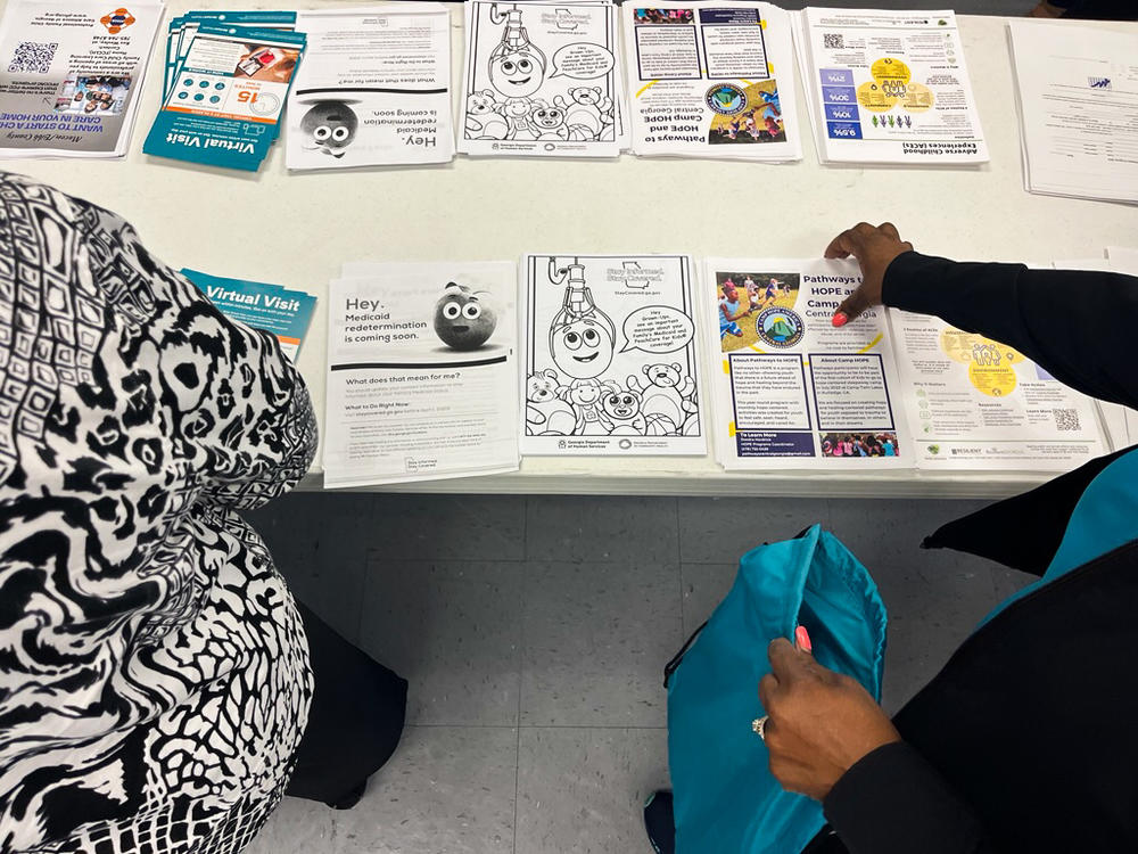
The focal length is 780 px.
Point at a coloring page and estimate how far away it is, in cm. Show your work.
Position in the image: (610, 355)
Edges: (596, 255), (624, 453)
Size in pixels = √((624 − 596)² + (453 − 255)²) = 200 px
True size ≈ 23.4 cm
Depth = focal length × true size ÷ size in pixels = 780 × 23.4 ÷ 200 = 91.3 cm
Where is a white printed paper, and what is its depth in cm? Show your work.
Position in the image: (421, 374)
Edges: (394, 481), (446, 264)
Size in pixels = √((446 − 394)² + (481 − 264)²) = 223 px
True size ≈ 25.6 cm
Depth = focal length × true size ÷ size in pixels = 780 × 25.6 ÷ 223 = 89.5 cm
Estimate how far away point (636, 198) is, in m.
1.013
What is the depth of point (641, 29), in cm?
109.1
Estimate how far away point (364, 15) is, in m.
1.075
